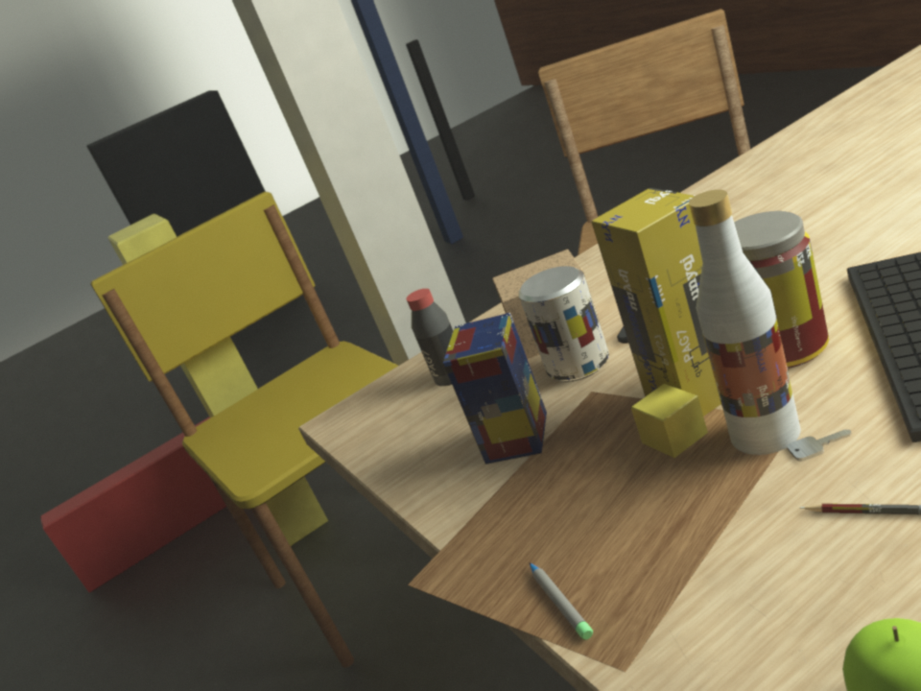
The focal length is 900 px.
(1) From where this photo was taken, how far away is the bottle @ (431, 332), in metres?
Solution: 1.05
(2) Which of these two is further from the camera: the can @ (564, 323), the box @ (659, 290)?
Solution: can
(3) Any idea how far the can @ (564, 323) is from the key @ (814, 445), in metres?
Solution: 0.29
(4) Check the photo: how much farther is the point at (621, 194) than the point at (220, 541), in metres?
Solution: 1.20
(5) Taking 0.3 metres as the threshold, is the key @ (814, 445) beyond it from the camera?
Solution: Yes
(6) Find the distance between the point at (28, 434) and the camera. Use metres.
Solution: 3.63
(7) Find the depth of the point at (183, 186). Use metres.
Solution: 3.67
